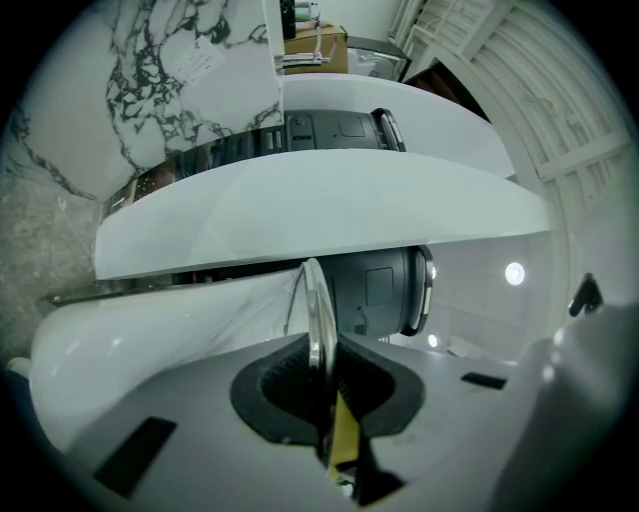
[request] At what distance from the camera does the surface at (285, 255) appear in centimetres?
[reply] As far as I can tell, the surface at (285, 255) is 26.8 centimeters from the camera.
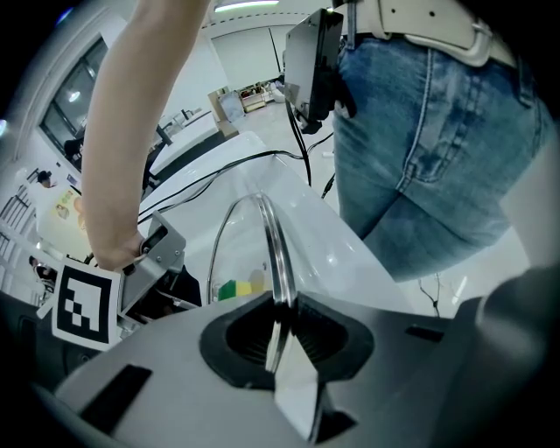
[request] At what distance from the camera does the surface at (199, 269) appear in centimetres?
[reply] As far as I can tell, the surface at (199, 269) is 30.2 centimeters from the camera.
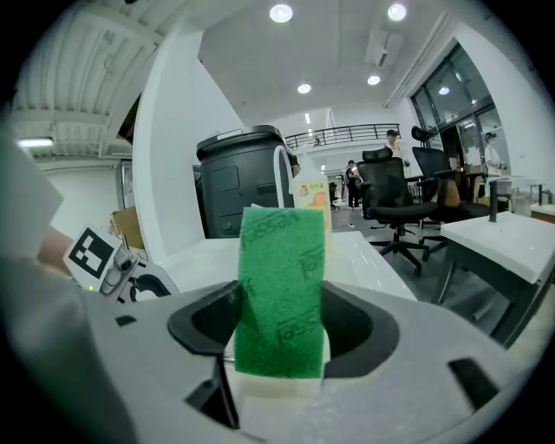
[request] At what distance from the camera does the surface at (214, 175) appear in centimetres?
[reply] As far as I can tell, the surface at (214, 175) is 66.2 centimeters from the camera.
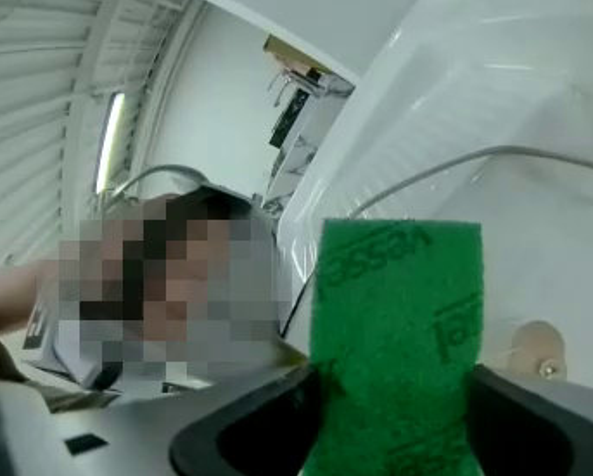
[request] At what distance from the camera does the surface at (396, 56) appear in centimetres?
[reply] As far as I can tell, the surface at (396, 56) is 28.6 centimeters from the camera.
